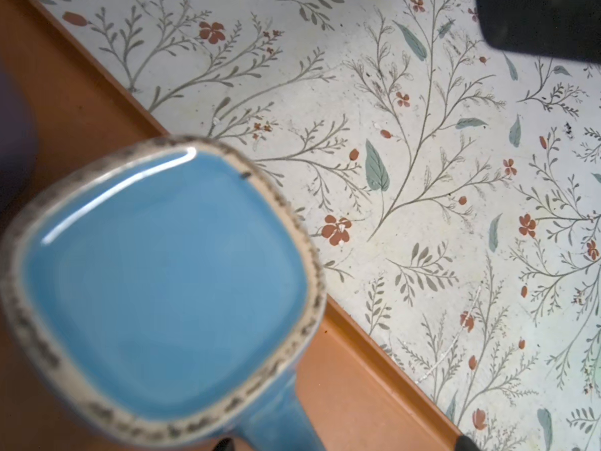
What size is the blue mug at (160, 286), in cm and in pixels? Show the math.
Actual size ≈ 5.3 cm
Opposite edges: (154, 139), (167, 448)
Size in pixels = √((167 − 154)² + (448 − 139)²) = 309 px
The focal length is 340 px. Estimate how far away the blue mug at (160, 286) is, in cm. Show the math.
Depth = focal length × actual size ÷ size in pixels = 340 × 5.3 ÷ 309 = 5.8 cm
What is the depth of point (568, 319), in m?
0.264
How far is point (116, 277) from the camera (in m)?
0.060
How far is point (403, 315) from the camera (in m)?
0.205
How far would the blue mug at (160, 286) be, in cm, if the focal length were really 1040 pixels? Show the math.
Depth = focal length × actual size ÷ size in pixels = 1040 × 5.3 ÷ 309 = 17.8 cm
